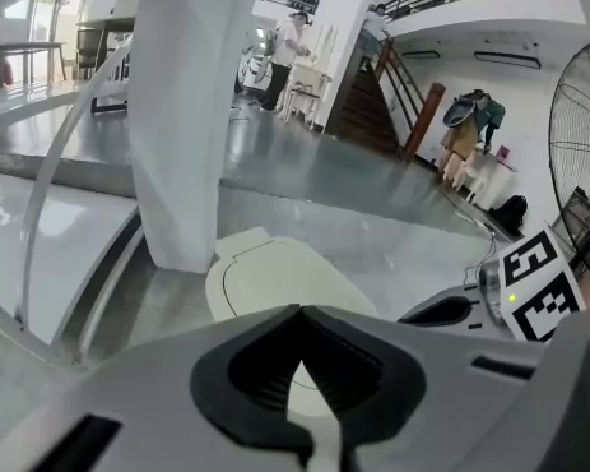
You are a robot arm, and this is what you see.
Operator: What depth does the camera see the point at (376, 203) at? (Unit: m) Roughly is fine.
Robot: 0.93 metres or so.
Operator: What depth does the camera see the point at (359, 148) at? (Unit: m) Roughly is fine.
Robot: 2.08 metres or so.
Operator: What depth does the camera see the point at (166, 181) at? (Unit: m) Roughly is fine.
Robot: 0.44 metres or so.
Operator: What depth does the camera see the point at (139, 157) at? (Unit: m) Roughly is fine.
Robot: 0.39 metres or so.
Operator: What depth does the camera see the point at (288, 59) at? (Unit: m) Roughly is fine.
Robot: 2.09 metres or so.
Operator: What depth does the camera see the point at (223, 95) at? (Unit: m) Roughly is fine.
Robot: 0.39 metres or so.
